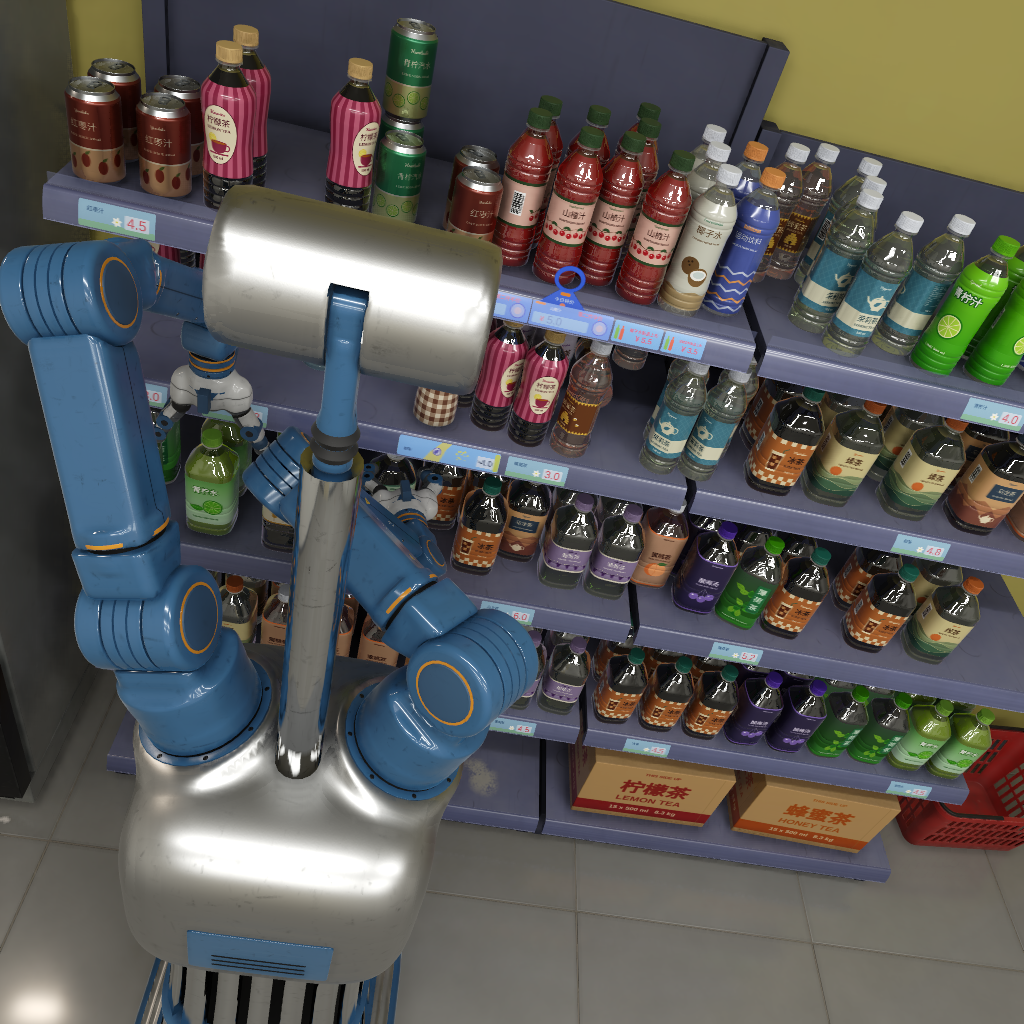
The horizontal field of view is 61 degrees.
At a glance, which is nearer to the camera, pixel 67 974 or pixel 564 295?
pixel 564 295

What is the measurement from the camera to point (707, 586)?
1635 millimetres

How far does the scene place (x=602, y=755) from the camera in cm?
199.4

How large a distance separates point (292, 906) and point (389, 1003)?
36.07 inches

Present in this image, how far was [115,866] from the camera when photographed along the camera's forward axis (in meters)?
1.917

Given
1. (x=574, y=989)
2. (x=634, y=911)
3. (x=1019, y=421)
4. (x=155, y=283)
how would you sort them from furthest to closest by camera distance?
(x=634, y=911) > (x=574, y=989) > (x=1019, y=421) > (x=155, y=283)

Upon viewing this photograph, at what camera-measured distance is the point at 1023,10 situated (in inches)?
54.69

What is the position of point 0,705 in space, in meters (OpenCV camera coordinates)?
(-0.974, 0.369, 1.661)

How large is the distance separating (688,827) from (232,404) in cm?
157.1

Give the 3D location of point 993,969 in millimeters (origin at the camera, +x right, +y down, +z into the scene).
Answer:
(1221, 1160, 2212)

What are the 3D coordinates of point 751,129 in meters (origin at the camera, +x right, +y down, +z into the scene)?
(0.402, -0.642, 1.464)

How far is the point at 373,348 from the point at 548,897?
1.809 metres

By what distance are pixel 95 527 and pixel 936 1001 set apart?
2246mm

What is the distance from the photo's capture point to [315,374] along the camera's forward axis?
1457mm

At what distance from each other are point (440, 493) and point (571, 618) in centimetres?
35.1

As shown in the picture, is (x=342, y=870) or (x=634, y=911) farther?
(x=634, y=911)

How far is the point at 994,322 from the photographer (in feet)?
4.310

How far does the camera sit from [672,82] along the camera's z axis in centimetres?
143.1

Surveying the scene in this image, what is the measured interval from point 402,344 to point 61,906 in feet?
5.828

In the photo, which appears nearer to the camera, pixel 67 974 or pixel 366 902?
pixel 366 902

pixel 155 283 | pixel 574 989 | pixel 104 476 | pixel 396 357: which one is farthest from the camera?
pixel 574 989

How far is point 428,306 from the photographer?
600mm

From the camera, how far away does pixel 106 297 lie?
0.786 meters
